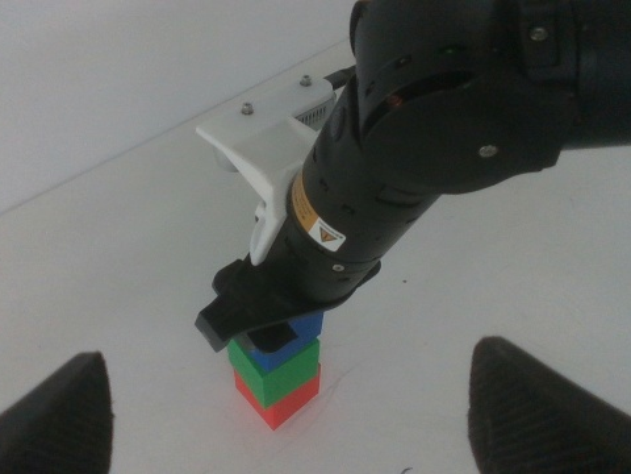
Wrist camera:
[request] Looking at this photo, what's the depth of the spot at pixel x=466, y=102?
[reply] about 18.2 centimeters
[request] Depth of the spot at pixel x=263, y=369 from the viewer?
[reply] about 40.0 centimeters
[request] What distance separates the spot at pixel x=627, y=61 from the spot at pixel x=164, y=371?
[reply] about 44.1 centimeters
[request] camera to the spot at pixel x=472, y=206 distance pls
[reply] about 64.1 centimeters
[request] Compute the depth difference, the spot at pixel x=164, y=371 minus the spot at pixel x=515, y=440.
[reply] about 41.7 centimeters
